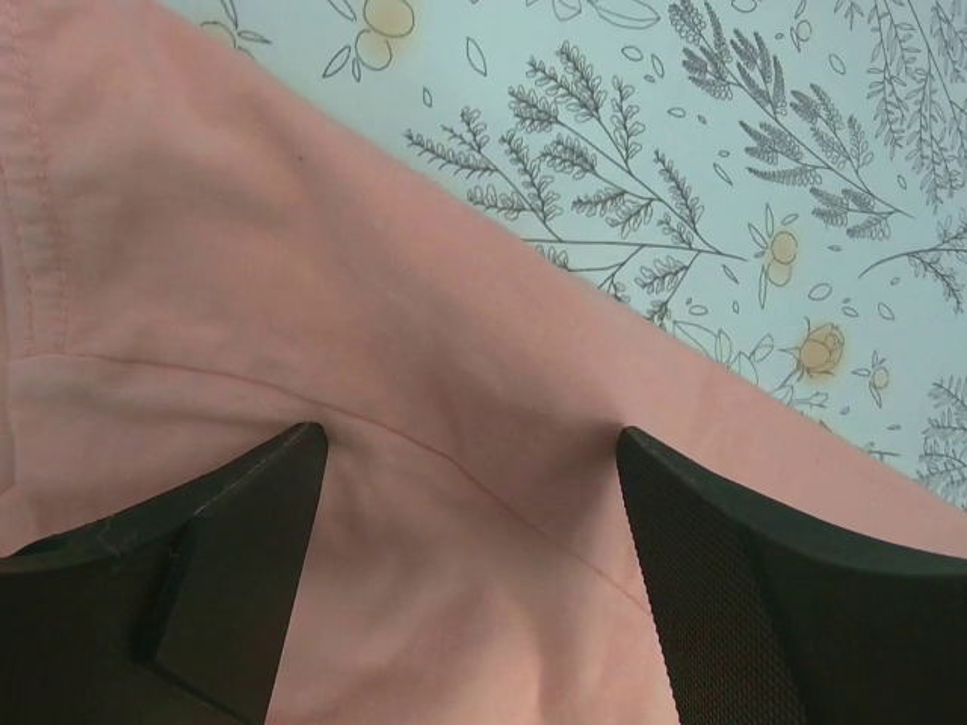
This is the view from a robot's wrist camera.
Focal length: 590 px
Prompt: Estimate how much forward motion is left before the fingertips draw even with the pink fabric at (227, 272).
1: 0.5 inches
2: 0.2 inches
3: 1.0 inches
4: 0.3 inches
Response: 3

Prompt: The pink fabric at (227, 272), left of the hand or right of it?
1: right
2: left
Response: 2

